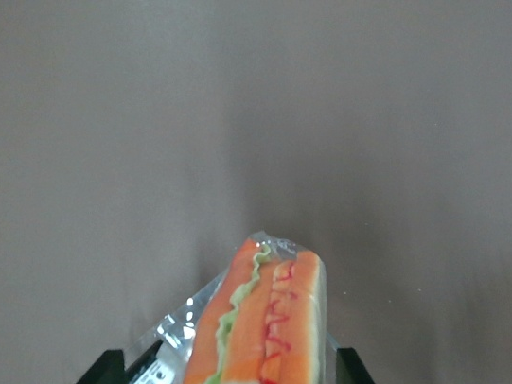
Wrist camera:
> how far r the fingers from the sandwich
2.6 cm
